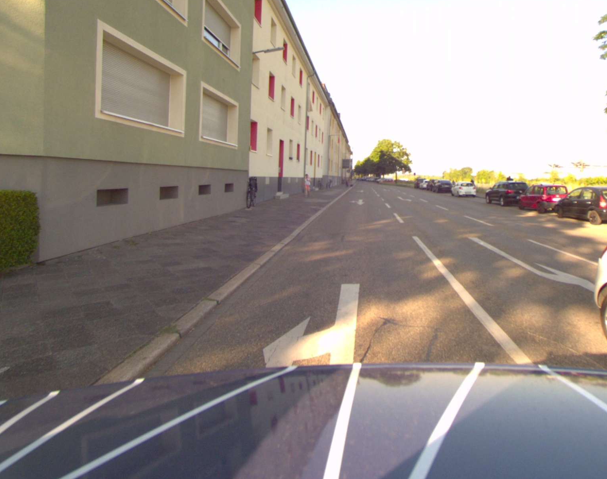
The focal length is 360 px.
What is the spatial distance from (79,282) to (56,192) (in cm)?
153

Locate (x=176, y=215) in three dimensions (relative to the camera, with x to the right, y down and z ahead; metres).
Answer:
(-3.17, -0.70, 9.99)

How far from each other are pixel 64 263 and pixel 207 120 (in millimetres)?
6691

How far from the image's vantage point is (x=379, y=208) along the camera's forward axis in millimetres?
18021

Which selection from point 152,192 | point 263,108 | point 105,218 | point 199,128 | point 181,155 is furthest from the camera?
point 263,108

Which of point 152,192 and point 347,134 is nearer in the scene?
point 152,192

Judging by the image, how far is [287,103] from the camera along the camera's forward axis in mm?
22359

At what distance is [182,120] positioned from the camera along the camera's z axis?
961 cm

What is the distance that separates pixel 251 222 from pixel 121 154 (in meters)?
5.36

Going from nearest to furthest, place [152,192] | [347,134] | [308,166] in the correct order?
[152,192] → [308,166] → [347,134]

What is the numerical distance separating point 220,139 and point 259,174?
16.0ft

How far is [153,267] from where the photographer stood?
6805 mm

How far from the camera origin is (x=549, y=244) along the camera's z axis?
8912 millimetres

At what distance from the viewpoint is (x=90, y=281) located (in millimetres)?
5990

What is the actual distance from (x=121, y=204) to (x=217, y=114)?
582 cm

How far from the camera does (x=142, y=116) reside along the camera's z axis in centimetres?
863

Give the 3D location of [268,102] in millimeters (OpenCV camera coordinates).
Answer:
(-1723, -7035, 18210)

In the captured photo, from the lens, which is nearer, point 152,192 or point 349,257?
point 349,257

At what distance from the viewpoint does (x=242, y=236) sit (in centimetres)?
999

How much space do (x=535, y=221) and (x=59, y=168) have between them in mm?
16288

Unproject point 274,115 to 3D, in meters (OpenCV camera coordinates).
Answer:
(-1.50, -6.84, 19.61)

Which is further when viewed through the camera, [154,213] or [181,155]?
[181,155]

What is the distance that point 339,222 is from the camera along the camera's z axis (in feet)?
43.2
